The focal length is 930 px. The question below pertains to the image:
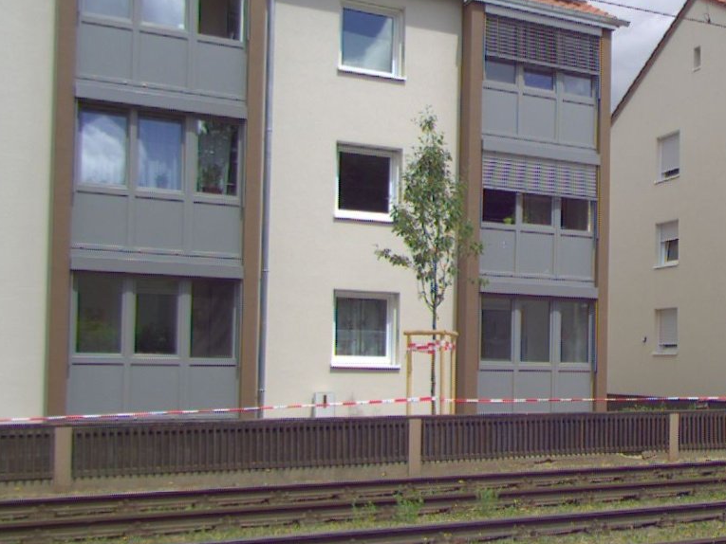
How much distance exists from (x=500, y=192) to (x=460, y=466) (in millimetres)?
11928

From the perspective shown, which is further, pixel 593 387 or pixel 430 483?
pixel 593 387

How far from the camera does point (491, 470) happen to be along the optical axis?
36.9 feet

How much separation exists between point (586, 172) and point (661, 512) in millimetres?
11361

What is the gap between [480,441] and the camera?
1222 cm

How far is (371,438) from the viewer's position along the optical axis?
11.8 meters

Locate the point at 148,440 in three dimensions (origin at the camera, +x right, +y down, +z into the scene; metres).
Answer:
(-2.33, 1.82, 11.02)

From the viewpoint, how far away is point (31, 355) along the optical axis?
16095mm

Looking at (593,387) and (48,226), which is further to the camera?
(593,387)

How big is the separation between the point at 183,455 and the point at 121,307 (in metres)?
5.56

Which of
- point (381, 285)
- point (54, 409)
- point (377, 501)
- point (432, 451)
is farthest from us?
point (381, 285)

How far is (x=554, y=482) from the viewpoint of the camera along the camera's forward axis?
9.76m

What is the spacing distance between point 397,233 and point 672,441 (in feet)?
22.7

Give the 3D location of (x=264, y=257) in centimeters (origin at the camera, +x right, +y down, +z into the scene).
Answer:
(-166, -23, 1723)

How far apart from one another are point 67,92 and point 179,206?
7.61ft

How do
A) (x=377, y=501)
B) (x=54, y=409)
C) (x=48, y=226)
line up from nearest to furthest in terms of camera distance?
(x=377, y=501), (x=54, y=409), (x=48, y=226)

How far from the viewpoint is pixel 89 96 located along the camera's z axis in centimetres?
1642

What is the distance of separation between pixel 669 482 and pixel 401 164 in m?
7.02

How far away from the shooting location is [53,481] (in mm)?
10703

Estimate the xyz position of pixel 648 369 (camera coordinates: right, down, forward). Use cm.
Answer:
(898, 291, 2838)

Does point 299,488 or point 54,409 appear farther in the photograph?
point 54,409

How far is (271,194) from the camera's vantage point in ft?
56.9

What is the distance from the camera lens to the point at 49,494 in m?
9.86
